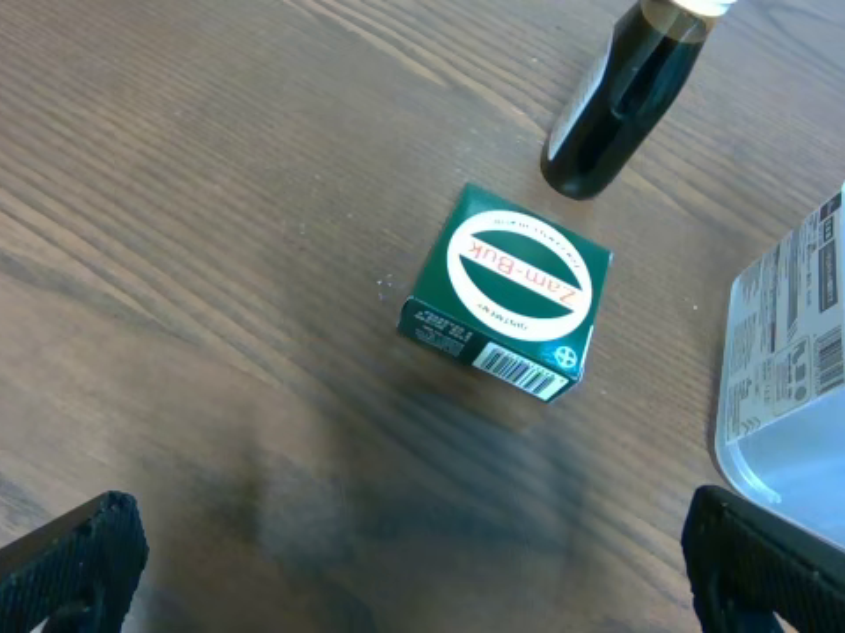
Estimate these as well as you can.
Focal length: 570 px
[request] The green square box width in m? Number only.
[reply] 0.063
